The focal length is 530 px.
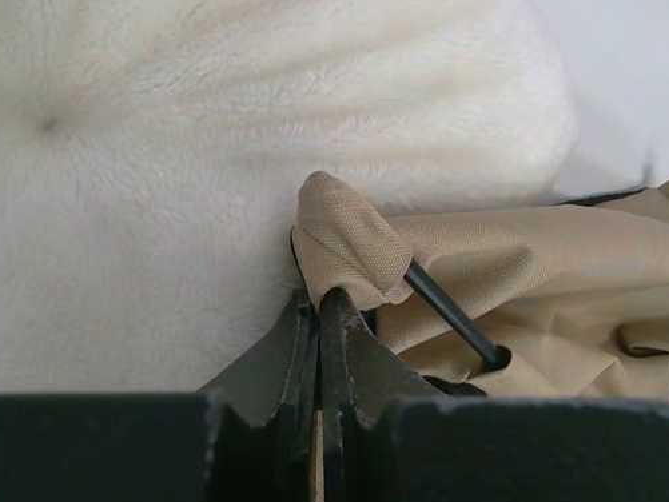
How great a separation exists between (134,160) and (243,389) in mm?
126

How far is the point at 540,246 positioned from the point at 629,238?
0.220ft

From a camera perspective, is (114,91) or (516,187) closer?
(114,91)

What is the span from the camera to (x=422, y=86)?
0.684 feet

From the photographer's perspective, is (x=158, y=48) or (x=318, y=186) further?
(x=158, y=48)

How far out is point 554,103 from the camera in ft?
0.795

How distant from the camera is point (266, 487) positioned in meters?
0.055

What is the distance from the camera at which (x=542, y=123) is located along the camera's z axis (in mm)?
240

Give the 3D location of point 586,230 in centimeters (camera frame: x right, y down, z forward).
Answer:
(10.4, -0.9, 21.7)

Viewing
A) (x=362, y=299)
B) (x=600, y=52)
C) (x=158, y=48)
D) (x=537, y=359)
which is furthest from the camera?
(x=600, y=52)

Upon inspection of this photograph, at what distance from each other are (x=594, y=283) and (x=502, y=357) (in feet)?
0.203

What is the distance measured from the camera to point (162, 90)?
0.593ft

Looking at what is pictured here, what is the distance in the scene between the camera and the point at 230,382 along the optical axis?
0.083m

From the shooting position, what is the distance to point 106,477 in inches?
1.20

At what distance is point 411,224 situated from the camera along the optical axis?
17.0 centimetres

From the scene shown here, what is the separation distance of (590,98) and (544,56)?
147 millimetres

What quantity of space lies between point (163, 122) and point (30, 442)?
0.167 meters

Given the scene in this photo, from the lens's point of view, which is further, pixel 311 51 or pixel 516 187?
pixel 516 187

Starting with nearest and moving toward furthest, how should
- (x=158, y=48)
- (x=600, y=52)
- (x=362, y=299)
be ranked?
(x=362, y=299) < (x=158, y=48) < (x=600, y=52)

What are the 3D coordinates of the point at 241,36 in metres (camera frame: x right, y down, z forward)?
(-0.033, -0.075, 0.181)

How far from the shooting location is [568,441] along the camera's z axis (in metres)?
0.032

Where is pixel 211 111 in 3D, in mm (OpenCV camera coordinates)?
(-44, -50, 186)

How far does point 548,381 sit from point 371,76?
5.84 inches
